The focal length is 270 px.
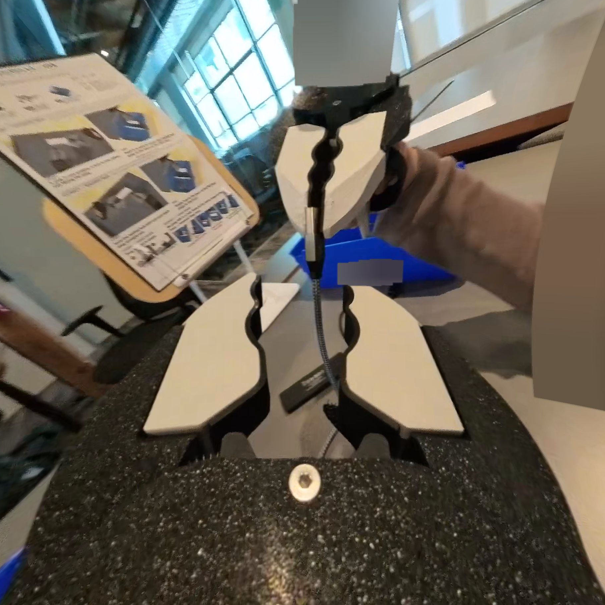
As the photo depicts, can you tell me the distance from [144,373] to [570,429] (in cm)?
31.4

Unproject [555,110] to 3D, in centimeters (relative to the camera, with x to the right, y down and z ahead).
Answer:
(52.3, -39.8, 53.9)

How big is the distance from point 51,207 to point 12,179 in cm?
357.9

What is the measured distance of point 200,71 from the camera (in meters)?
4.910

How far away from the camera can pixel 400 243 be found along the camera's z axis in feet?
0.863

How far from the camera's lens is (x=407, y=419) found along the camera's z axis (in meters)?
0.063

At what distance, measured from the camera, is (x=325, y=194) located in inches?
5.13

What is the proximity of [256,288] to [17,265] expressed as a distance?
12.830ft

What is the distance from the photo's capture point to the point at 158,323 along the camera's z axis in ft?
4.968

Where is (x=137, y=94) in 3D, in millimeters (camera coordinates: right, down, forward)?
(-333, -423, 538)

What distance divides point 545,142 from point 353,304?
81.4 centimetres

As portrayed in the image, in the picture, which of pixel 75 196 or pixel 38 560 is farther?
pixel 75 196

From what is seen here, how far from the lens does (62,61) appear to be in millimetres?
492

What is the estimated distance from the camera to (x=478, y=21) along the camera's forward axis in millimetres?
2727

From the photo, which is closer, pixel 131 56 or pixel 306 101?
pixel 306 101

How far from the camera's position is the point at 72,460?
5.6cm

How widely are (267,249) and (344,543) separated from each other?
3157mm

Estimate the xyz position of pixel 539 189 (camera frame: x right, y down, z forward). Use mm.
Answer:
(426, -204, 470)

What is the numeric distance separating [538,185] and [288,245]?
60.6 cm

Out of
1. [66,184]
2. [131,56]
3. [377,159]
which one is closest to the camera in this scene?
[377,159]

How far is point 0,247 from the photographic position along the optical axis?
2658 mm

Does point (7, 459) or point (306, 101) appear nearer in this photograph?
point (306, 101)

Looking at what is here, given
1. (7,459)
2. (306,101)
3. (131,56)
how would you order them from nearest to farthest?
(306,101) < (7,459) < (131,56)
